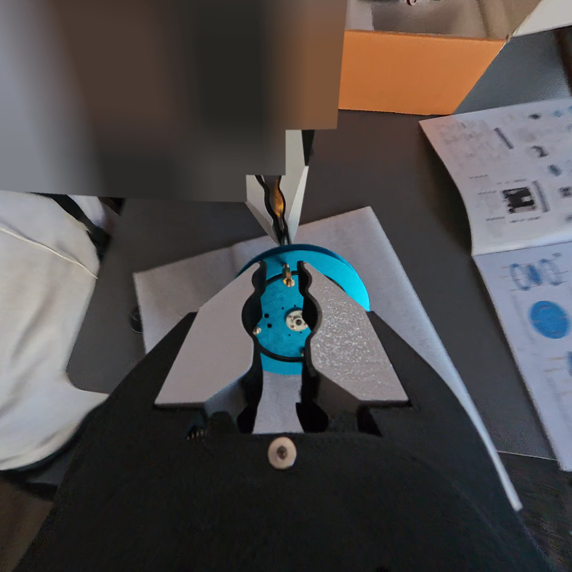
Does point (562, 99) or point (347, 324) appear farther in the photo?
point (562, 99)

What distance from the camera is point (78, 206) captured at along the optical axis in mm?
235

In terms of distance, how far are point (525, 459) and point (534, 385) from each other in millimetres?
67

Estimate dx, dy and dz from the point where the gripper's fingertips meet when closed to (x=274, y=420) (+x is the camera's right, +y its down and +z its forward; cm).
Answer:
(-0.9, 13.7, 6.8)

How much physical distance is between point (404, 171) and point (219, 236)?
0.809 ft

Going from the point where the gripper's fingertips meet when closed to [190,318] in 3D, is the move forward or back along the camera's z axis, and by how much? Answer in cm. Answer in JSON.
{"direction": "back", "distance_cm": 6.1}

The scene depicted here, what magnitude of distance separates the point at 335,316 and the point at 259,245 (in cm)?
19.5

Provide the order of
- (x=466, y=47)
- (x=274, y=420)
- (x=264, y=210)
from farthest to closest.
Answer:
(x=466, y=47)
(x=274, y=420)
(x=264, y=210)

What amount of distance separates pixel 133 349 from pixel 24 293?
0.313ft

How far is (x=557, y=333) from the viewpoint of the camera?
0.809 feet

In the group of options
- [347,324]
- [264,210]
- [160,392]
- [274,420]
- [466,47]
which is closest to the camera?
[160,392]

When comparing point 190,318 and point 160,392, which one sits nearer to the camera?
point 160,392

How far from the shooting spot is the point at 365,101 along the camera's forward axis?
32.1cm

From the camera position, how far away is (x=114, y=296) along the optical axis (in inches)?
10.07

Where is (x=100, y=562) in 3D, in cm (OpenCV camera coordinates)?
(-2.9, 4.3, 3.8)

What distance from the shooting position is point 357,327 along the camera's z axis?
0.088 metres

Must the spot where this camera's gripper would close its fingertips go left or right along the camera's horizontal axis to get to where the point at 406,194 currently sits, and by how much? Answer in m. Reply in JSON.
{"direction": "right", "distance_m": 0.151}

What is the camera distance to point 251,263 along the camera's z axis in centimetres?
18.9

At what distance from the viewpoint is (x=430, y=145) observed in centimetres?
32.0

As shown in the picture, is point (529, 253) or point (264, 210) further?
point (529, 253)

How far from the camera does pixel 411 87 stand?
0.984ft

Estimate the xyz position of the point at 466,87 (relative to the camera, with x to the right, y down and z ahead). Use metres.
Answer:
(0.223, -0.246, 0.297)

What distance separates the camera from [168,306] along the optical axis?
9.91 inches

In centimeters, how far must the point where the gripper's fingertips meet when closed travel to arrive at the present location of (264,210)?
6.7

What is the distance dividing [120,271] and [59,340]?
3.31 inches

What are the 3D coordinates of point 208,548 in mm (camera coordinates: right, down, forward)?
(-13, 42, 39)

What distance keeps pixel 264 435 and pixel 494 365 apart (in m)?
0.286
